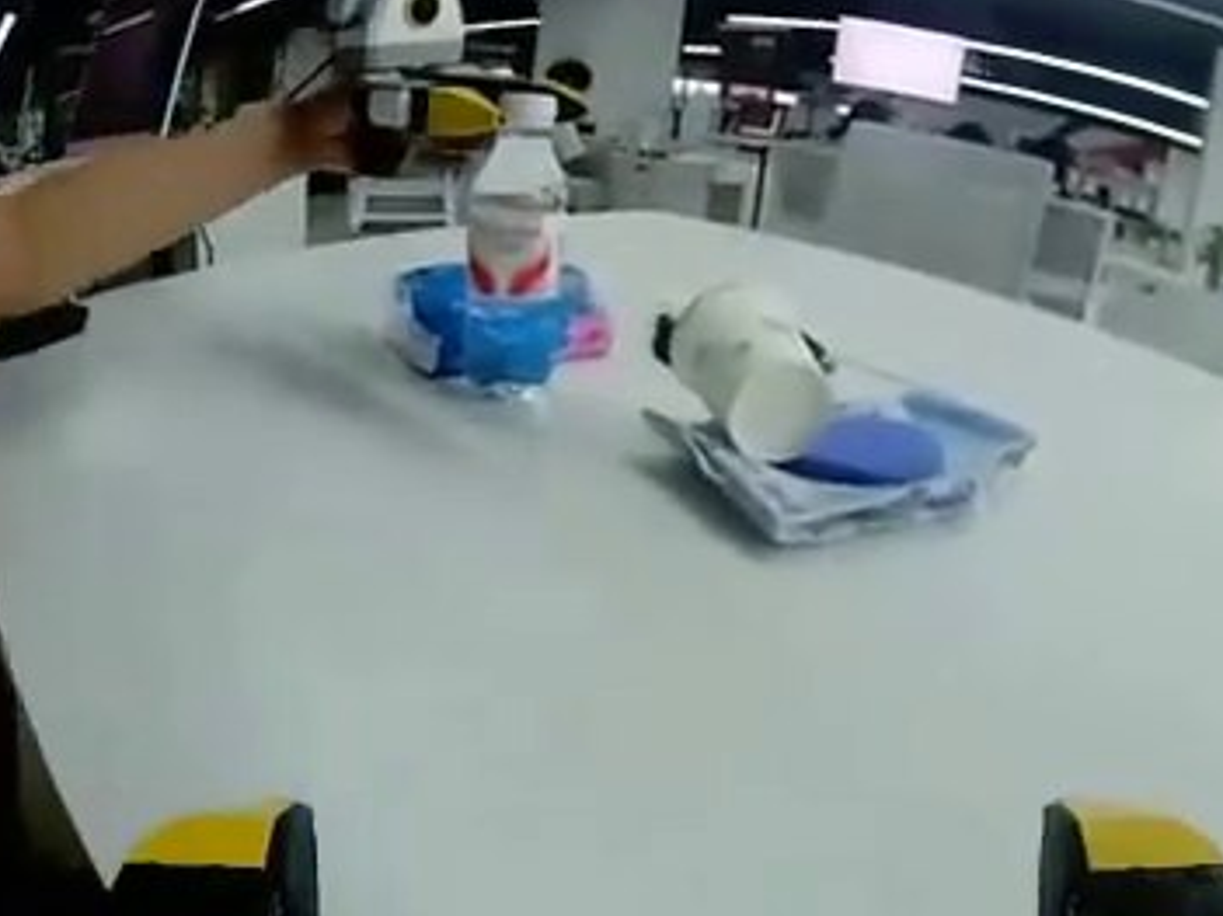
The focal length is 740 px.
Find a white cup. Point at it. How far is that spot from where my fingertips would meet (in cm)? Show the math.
Where the fingertips would meet: at (711, 788), depth ≈ 12.8 cm
White cup: at (740, 353), depth ≈ 34.5 cm
Ahead = object depth − fingertip depth = 34.5 − 12.8 = 21.7 cm
Right of the fingertips ≈ 3.2 cm
Down from the fingertips ≈ -11.9 cm
Straight-line distance = √(ahead² + right² + down²) = √(21.7² + 3.2² + (-11.9)²) = 25.0 cm
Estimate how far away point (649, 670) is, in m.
0.243
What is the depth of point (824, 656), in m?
0.257
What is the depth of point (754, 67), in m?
3.411
